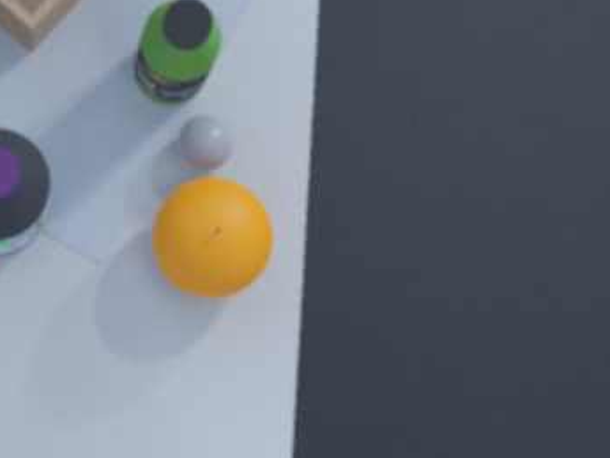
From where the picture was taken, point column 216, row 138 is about 1.4 m away.
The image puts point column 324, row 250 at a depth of 2.3 m.
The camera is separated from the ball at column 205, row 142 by 1.4 m.
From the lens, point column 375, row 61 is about 2.4 m away.
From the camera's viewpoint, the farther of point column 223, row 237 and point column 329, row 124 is point column 329, row 124.
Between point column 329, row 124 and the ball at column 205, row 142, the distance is 1.0 m.
